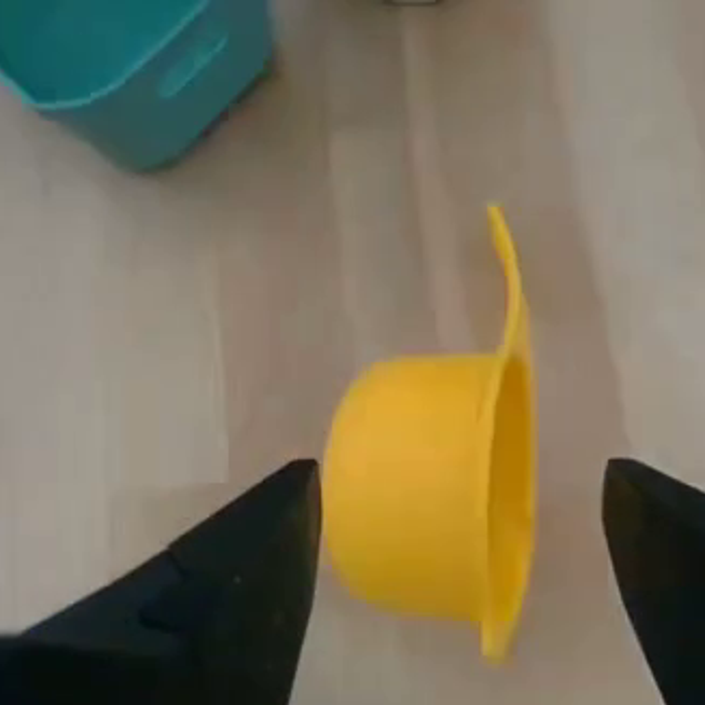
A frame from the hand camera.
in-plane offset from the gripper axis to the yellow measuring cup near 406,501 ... 0.4 in left, then 0.8 in down
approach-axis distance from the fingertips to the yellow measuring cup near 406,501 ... 1.6 in
